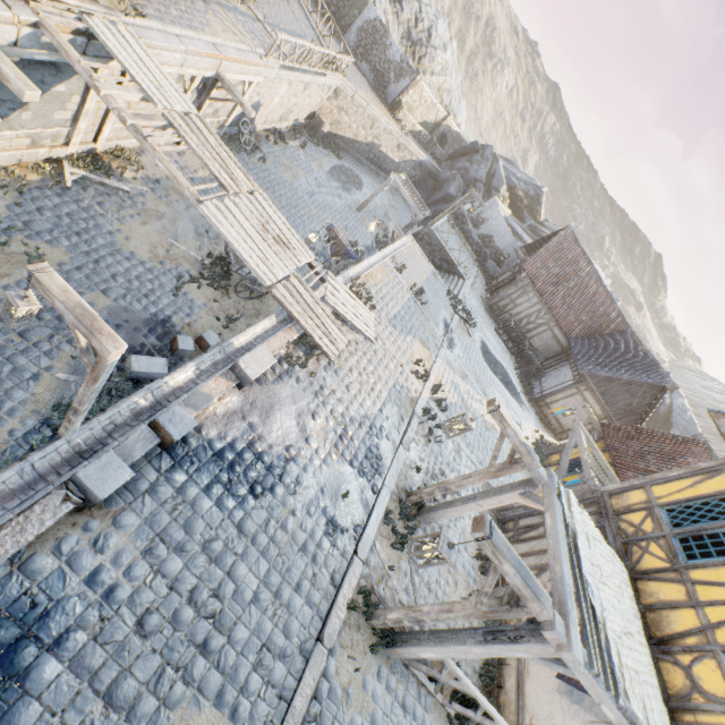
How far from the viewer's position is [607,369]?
18.5 m

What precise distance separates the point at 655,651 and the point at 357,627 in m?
5.24

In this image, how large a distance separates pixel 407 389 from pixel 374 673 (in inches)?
255

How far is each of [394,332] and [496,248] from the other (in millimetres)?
19585

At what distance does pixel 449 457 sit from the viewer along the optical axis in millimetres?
10578

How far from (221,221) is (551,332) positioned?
2092 cm

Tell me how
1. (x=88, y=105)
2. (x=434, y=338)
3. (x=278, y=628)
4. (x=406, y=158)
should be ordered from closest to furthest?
(x=278, y=628) < (x=88, y=105) < (x=434, y=338) < (x=406, y=158)

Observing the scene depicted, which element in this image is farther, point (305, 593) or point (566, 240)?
point (566, 240)

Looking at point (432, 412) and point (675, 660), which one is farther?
point (432, 412)

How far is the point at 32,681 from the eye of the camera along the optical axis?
3.18 metres

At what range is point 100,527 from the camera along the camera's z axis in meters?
4.00

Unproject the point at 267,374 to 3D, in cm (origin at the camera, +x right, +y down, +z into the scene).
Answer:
(-178, 22, 683)

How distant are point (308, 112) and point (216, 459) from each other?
23.6 m

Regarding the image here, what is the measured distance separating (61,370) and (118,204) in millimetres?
5376

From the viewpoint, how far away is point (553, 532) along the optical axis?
573cm

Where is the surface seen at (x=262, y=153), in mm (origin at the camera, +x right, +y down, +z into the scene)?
(-4805, -10018, 17375)

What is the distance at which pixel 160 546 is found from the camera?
433cm

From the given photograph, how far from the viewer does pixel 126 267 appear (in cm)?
935

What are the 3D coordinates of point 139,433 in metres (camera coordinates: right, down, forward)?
(-2.81, 0.89, 4.58)

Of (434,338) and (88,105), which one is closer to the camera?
(88,105)

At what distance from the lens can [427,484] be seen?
9.12 metres

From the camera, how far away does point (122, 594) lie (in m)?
3.89

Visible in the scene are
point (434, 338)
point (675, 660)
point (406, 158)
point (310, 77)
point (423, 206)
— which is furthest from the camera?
point (406, 158)
